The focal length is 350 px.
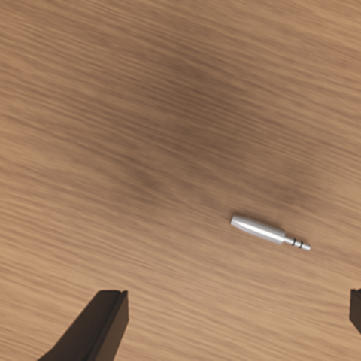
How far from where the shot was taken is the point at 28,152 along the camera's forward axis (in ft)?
0.550

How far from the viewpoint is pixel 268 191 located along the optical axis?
0.162 metres

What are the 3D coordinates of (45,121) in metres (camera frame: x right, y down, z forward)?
(-0.062, -0.027, 0.166)

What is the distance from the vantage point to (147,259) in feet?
0.555

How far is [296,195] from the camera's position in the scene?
162 mm

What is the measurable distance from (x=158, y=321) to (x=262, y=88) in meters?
0.121

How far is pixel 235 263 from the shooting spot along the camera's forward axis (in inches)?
6.57

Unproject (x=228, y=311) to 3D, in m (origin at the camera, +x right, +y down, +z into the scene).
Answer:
(0.023, 0.064, 0.169)

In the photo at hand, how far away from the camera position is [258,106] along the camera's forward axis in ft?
0.522

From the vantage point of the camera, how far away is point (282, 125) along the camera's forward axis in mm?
159

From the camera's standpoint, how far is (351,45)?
154 mm

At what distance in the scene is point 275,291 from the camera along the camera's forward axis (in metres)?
0.167

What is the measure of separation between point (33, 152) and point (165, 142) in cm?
6.2

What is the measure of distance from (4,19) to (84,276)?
0.405 feet

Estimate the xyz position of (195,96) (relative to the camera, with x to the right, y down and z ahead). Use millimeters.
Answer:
(7, -39, 160)
